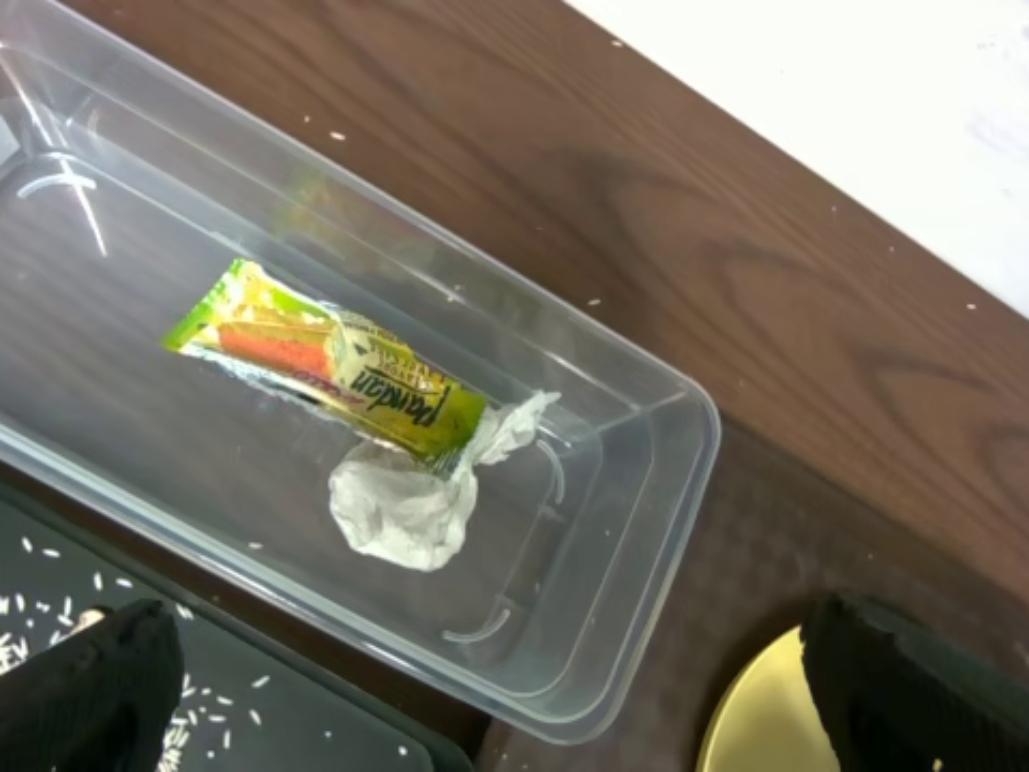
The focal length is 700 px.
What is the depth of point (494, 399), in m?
0.321
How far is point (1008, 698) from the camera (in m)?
0.064
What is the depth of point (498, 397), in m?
0.321
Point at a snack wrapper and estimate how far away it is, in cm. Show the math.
Pixel: (294, 344)
Edges: (201, 301), (475, 429)
Apparent size = √((475 - 201)² + (429 - 301)²) = 302 px
Actual size ≈ 13.4 cm
Distance = focal length · actual size / apparent size = 700 · 13.4 / 302 = 31.1 cm
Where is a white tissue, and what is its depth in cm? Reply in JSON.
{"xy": [404, 511], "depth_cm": 28.5}
